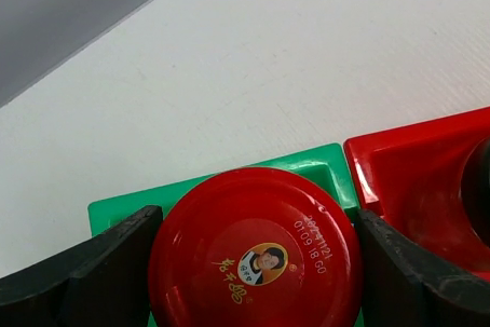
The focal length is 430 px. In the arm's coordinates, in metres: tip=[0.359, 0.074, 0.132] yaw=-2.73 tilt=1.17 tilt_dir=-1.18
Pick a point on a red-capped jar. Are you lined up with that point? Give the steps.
Red-capped jar: pixel (256, 277)
Going straight down, the gripper lands at: (258, 216)
Offset right in the image ≈ 0.000 m
Offset up in the image ≈ -0.023 m
Image right, in the arm's axes = (cos(yaw), sin(yaw)) = (cos(-2.73), sin(-2.73)) = (-0.916, -0.400)
Image up, in the arm's axes = (-sin(yaw), cos(yaw)) = (0.400, -0.916)
Move = offset right × image right + offset up × image up = 0.000 × (-0.916, -0.400) + (-0.023) × (0.400, -0.916) = (-0.009, 0.021) m
Goal = tip + move = (0.359, 0.074) + (-0.009, 0.021) = (0.350, 0.095) m
Distance to move = √((-0.009)² + 0.021²) = 0.023 m
Lined up (within 0.02 m)? 0.023 ≥ 0.02, so no
